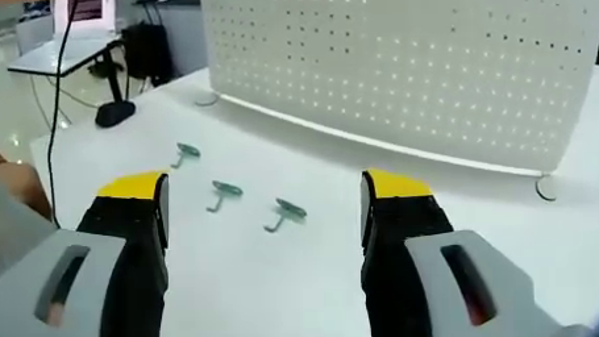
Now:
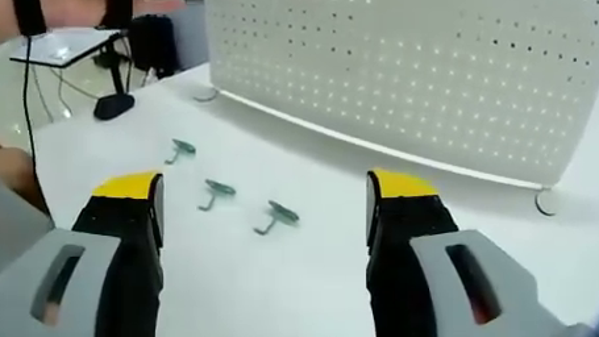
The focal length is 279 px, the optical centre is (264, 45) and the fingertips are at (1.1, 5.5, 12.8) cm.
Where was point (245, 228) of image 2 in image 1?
[253, 226]
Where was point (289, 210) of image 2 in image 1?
[297, 207]
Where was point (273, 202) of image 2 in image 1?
[280, 199]
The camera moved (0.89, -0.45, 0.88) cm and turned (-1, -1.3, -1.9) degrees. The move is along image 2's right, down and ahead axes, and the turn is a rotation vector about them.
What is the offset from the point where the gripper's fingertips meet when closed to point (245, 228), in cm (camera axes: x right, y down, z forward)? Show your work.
Same point in image 1: (253, 226)
Lens distortion: too large to triangulate
Estimated depth ~ 27.3 cm
Right of the camera ~ -2.2 cm
Down from the camera ~ 21.3 cm
Offset = (right, down, depth) - fingertips = (-2.2, 21.3, 27.3) - (1.1, 5.5, 12.8) = (-3.3, 15.8, 14.5) cm
Would closing now pinch that exact spot? no
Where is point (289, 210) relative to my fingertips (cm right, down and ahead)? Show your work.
Same point in image 1: (297, 207)
Lens distortion: too large to triangulate
Estimated depth ~ 27.8 cm
Right of the camera ~ 2.8 cm
Down from the camera ~ 19.0 cm
Offset = (right, down, depth) - fingertips = (2.8, 19.0, 27.8) - (1.1, 5.5, 12.8) = (1.7, 13.5, 15.0) cm
Would closing now pinch that exact spot? no
